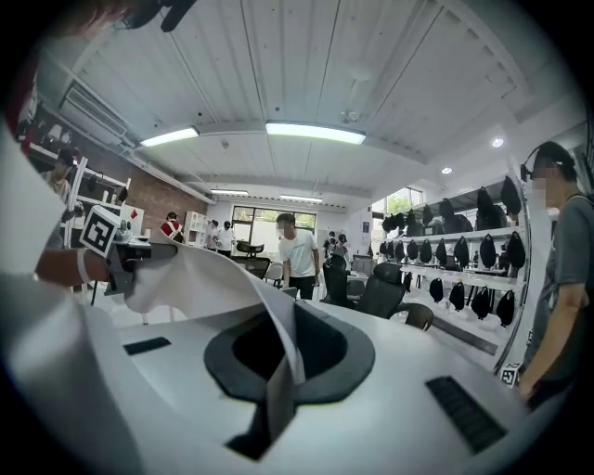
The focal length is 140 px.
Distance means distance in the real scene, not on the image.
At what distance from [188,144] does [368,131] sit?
10.289ft

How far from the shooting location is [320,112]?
1431 millimetres

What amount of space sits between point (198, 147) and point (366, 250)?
5.76 meters

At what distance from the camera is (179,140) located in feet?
6.20

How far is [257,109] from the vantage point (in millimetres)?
1441

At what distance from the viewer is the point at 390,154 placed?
5.751 feet

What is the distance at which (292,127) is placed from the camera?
1.35 meters

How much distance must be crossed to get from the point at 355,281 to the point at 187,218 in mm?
5216

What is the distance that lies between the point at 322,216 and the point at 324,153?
2.80 meters

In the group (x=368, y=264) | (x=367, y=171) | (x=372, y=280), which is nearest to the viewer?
(x=372, y=280)

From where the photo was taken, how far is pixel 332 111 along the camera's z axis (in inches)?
54.57

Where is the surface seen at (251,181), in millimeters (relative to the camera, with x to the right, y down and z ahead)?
(-1176, -1334, 3462)

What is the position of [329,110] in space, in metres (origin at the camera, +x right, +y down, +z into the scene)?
(0.396, -1.494, 1.381)

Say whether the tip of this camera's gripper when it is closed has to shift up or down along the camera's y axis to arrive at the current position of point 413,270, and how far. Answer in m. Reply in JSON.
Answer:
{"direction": "down", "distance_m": 0.438}

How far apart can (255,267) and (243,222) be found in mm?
3632

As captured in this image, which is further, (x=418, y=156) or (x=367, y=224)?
(x=367, y=224)

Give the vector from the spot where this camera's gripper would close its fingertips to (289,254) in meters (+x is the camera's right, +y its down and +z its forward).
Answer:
(-0.089, 0.225, 1.601)

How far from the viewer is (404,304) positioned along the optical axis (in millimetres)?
1256

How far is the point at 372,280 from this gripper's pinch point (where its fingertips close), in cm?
146.6

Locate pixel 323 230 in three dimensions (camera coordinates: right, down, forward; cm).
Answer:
(94.1, -5.8, 489.4)

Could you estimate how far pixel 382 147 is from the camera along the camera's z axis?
1661 millimetres

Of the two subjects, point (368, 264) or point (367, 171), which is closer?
point (367, 171)

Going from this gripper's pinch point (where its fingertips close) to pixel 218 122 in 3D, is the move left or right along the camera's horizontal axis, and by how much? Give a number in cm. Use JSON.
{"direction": "left", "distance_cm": 116.5}

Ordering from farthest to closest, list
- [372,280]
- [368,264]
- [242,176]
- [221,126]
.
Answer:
[368,264], [242,176], [221,126], [372,280]

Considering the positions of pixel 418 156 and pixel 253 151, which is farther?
pixel 253 151

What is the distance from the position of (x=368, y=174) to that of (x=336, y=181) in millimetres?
776

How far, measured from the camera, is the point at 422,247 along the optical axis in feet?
4.21
